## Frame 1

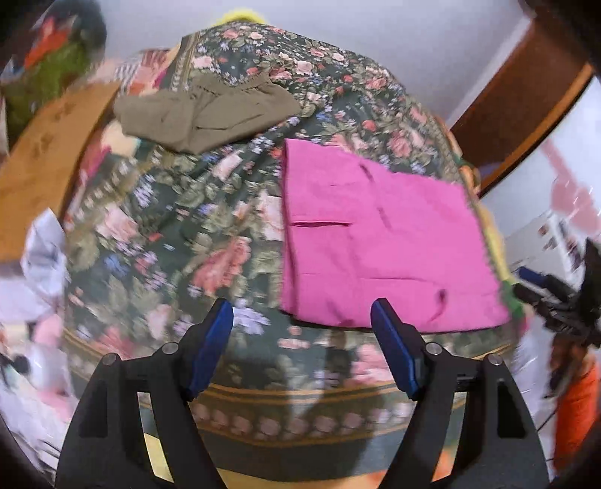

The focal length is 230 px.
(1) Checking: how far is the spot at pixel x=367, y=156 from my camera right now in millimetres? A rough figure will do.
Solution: 334 mm
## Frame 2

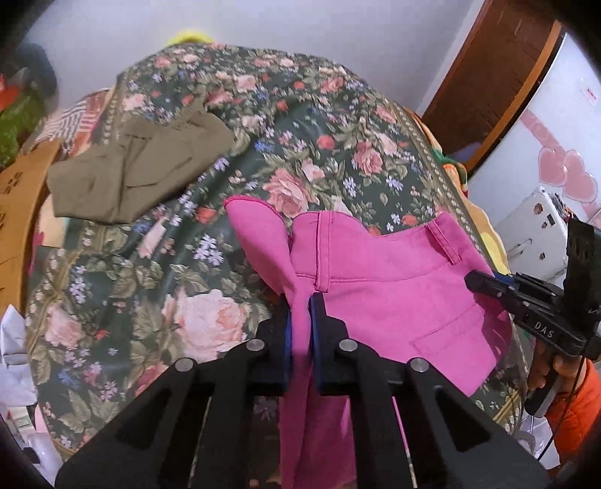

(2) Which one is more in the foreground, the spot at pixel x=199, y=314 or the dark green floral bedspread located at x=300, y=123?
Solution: the spot at pixel x=199, y=314
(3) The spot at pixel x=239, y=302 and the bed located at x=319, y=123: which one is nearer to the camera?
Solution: the spot at pixel x=239, y=302
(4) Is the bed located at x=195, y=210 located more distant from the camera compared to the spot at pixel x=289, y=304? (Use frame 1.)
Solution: yes
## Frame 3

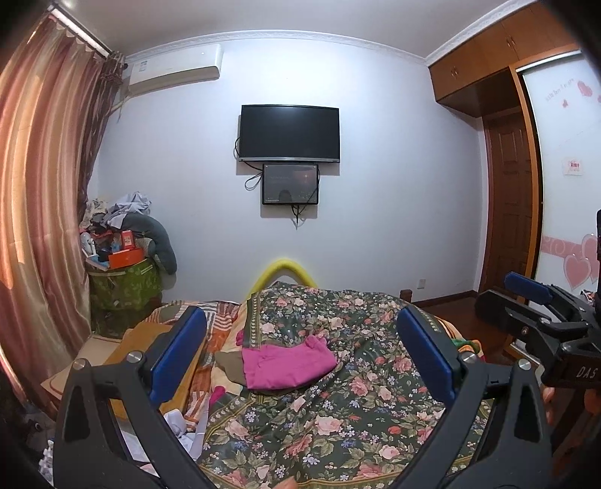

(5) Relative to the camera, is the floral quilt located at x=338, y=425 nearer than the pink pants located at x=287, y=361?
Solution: yes
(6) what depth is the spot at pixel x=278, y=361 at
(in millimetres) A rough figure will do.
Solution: 607 mm
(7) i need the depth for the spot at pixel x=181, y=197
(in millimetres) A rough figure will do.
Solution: 1572 mm
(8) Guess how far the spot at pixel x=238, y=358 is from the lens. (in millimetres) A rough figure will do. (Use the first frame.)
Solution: 132 mm
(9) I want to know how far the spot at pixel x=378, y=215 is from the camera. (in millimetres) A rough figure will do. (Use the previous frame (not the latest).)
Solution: 281 mm
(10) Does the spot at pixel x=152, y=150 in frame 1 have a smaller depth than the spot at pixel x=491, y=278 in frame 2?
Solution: no
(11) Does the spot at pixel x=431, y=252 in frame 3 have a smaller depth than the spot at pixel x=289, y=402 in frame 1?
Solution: no
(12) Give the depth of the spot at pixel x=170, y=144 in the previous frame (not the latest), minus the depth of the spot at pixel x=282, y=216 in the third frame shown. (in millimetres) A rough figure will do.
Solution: -1400 mm
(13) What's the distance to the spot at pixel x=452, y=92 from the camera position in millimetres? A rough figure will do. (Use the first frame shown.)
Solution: 1526 mm
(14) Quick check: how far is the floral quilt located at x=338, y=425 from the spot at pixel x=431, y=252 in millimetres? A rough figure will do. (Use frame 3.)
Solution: 1994 mm
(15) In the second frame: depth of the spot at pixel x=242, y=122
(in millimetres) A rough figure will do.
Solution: 279 mm
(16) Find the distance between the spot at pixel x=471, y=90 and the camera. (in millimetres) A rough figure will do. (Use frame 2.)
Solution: 1279 mm
